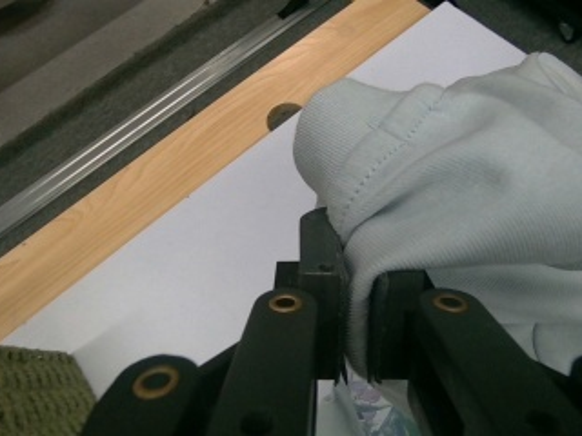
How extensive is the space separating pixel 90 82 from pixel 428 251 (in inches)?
59.29

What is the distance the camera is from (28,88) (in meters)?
1.355

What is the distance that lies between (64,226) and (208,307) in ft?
0.676

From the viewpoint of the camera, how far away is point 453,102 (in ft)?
0.307

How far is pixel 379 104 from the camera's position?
0.103 metres

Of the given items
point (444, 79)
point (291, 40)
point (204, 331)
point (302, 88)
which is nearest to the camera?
point (204, 331)

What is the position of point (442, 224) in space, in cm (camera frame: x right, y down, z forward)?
(3.3, 0.1, 8.4)

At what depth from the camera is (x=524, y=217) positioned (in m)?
0.079

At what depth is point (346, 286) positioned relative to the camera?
8.5 cm

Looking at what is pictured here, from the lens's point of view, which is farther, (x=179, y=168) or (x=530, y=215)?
(x=179, y=168)

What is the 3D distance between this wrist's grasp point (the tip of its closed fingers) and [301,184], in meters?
0.303

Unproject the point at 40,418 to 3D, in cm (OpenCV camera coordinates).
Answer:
(-17.5, 14.1, 28.0)

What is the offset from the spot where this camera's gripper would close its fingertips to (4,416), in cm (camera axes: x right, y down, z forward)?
(-19.5, 11.9, 14.1)

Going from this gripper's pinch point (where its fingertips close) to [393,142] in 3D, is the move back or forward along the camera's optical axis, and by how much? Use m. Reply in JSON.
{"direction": "back", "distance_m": 0.020}

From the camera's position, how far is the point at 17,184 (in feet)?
4.019

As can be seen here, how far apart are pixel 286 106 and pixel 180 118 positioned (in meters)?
0.869

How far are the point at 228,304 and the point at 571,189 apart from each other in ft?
1.083

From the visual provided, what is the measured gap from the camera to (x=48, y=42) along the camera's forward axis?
142.9 cm

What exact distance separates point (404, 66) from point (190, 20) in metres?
1.194

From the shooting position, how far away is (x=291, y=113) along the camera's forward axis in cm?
47.6

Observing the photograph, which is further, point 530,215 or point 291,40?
point 291,40

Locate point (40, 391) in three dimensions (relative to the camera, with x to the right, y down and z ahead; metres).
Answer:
(-0.187, 0.130, 0.298)

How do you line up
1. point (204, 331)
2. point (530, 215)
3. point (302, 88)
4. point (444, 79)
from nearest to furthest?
point (530, 215), point (204, 331), point (444, 79), point (302, 88)

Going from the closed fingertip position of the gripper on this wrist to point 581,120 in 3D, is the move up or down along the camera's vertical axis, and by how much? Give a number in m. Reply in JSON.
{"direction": "up", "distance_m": 0.030}

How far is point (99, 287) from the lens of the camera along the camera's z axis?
1.296 ft

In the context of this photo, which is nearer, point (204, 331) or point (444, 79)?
point (204, 331)

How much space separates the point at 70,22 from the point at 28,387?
1558mm
